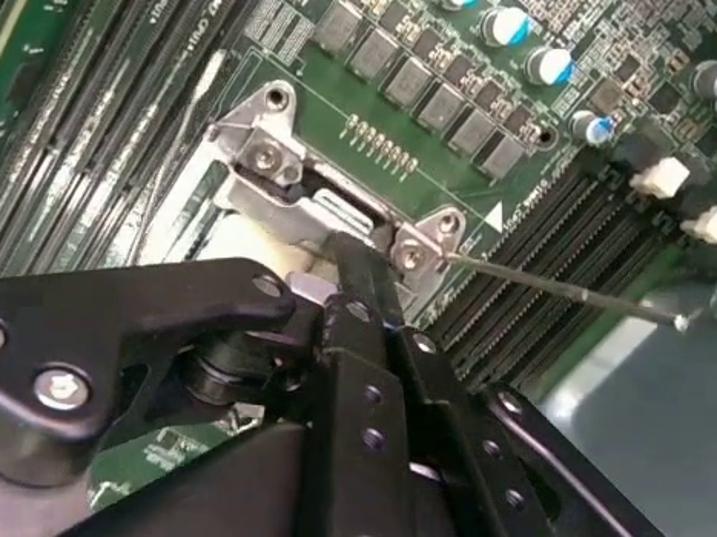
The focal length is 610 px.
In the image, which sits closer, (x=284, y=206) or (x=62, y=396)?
(x=62, y=396)

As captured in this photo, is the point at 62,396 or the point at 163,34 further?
the point at 163,34

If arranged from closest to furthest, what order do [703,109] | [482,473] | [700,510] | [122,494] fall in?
[482,473] → [700,510] → [703,109] → [122,494]

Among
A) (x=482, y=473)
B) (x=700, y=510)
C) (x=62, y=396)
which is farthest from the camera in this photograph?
(x=700, y=510)

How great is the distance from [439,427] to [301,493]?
0.033 meters

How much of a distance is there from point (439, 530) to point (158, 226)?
0.366 ft

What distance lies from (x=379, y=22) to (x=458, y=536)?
0.117 m

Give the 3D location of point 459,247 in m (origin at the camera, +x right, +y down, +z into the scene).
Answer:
(0.028, -0.006, 0.174)

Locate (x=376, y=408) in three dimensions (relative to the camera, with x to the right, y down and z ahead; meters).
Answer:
(0.003, 0.021, 0.089)

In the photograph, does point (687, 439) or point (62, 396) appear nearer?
point (62, 396)

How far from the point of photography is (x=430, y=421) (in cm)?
10.2

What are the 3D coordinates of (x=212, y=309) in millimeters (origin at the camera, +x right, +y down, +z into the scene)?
(-23, 7, 96)

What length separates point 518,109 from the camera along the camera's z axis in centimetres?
16.1

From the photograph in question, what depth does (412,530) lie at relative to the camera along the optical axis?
0.070 metres

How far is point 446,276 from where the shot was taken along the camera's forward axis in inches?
6.97

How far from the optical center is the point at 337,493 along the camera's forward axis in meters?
0.068

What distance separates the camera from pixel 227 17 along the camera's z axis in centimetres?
14.4

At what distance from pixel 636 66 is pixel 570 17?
0.022 meters

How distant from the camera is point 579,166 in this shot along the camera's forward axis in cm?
16.4

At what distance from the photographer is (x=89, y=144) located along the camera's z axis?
15.0 centimetres

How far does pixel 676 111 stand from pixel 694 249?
0.042 m

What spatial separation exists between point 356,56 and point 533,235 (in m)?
0.069

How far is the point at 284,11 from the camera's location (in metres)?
0.146
